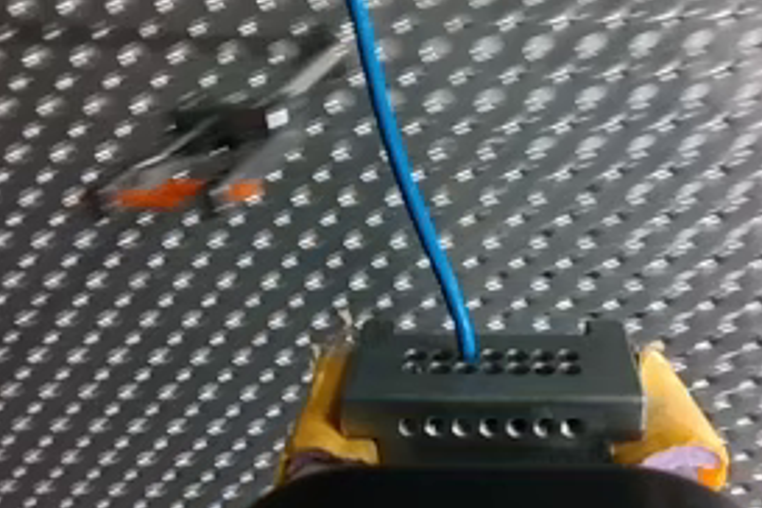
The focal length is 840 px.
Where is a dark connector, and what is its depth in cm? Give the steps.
Position in the image: (489, 378)
Edges: (342, 391), (640, 395)
Size in pixels = √((640 − 342)² + (395 − 391)²) = 298 px
Physical size ≈ 4.1 cm
Distance from the camera = focal length × physical size / size in pixels = 840 × 4.1 / 298 = 11.6 cm
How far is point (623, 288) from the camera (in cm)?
36.0
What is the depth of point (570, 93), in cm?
32.6
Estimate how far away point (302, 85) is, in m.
0.277
